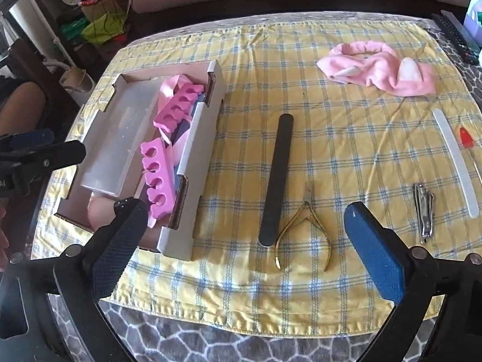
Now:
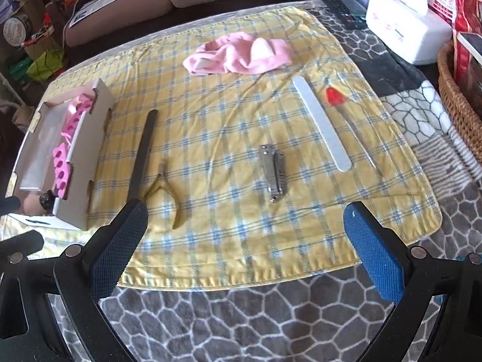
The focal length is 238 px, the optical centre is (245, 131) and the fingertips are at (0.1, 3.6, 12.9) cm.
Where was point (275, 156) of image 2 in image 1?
[427, 196]
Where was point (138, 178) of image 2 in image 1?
[275, 203]
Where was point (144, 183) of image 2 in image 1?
[284, 210]
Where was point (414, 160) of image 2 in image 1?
out of view
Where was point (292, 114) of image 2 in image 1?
[436, 151]
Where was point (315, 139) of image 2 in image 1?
[454, 182]
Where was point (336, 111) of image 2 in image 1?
[468, 154]
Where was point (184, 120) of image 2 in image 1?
[329, 137]
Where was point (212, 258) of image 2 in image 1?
[364, 303]
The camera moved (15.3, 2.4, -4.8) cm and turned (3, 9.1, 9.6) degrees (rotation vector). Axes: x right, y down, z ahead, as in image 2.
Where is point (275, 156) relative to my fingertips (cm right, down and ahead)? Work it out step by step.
In image 1: (427, 196)
Lens distortion: too large to triangulate
Depth by eye ≈ 29.0 cm
Right of the camera = (x - centre x) × depth / focal length = (275 - 245) × 29.0 / 238 = 3.7 cm
Down from the camera = (y - centre y) × depth / focal length = (156 - 131) × 29.0 / 238 = 3.0 cm
Offset = (right, down, depth) - fingertips = (3.7, 3.0, 29.0) - (0.1, 3.6, 12.9) = (3.6, -0.6, 16.1) cm
Would closing now pinch that exact spot? no
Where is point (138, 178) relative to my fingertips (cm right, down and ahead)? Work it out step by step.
In image 1: (275, 203)
Lens distortion: too large to triangulate
Depth by eye ≈ 29.5 cm
Right of the camera ≈ -14.6 cm
Down from the camera ≈ 6.3 cm
Offset = (right, down, depth) - fingertips = (-14.6, 6.3, 29.5) - (0.1, 3.6, 12.9) = (-14.7, 2.7, 16.6) cm
Would closing now pinch that exact spot? no
